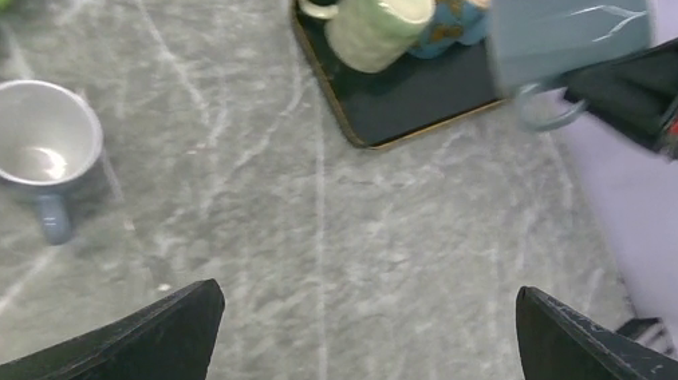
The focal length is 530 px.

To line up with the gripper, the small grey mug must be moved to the right in this image.
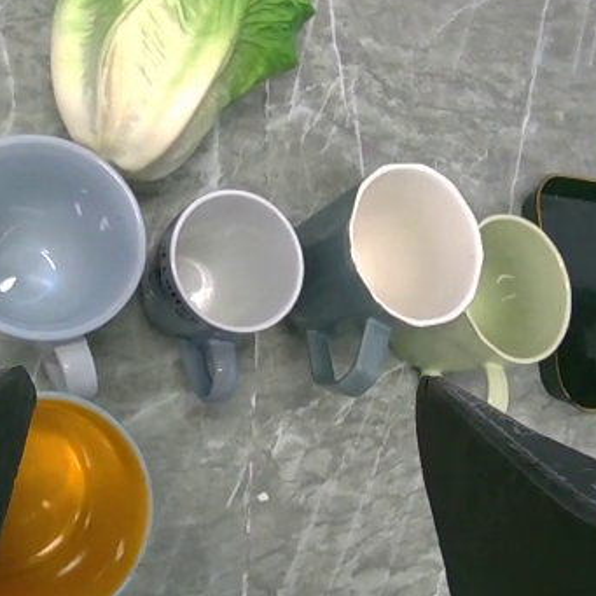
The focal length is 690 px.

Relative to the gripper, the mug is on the left.
